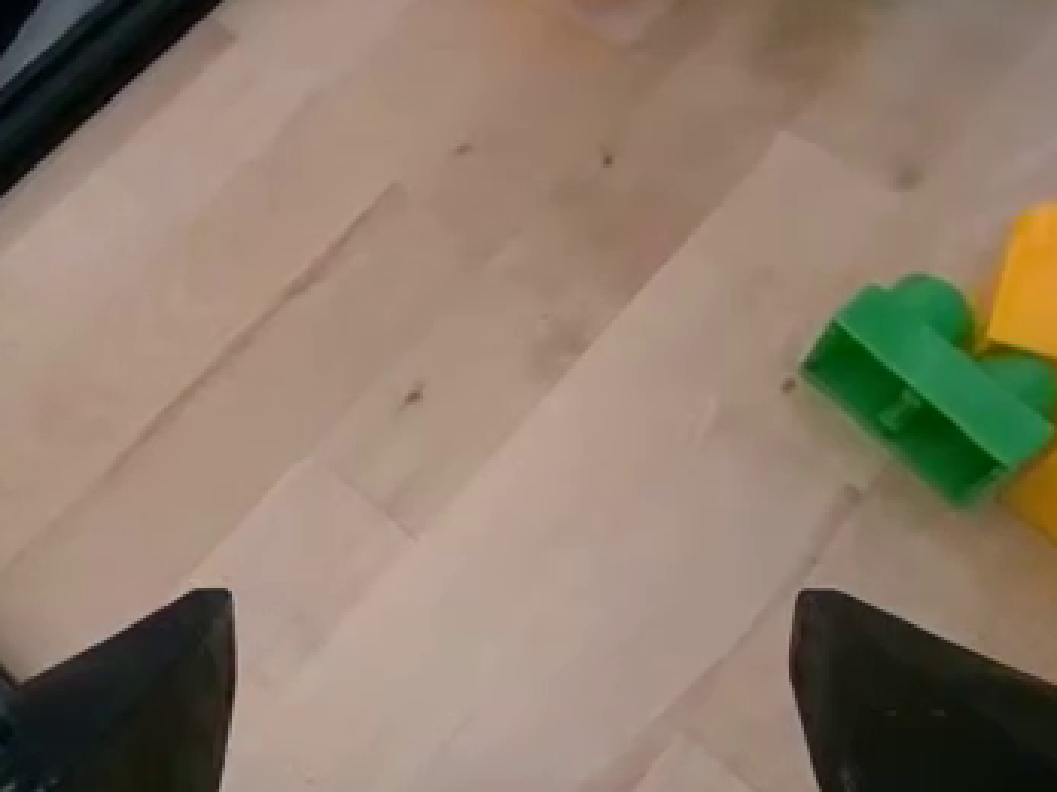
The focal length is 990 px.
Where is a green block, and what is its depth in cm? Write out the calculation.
Location: (954, 409)
Edges: (848, 305), (1029, 458)
Size in the image = √((1029 − 848)² + (458 − 305)²) = 237 px
Real size ≈ 6.3 cm
Distance from the camera = focal length × real size ÷ size in the image = 990 × 6.3 ÷ 237 = 26.3 cm
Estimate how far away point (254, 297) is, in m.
0.34
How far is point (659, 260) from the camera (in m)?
0.33
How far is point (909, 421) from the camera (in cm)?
28.9
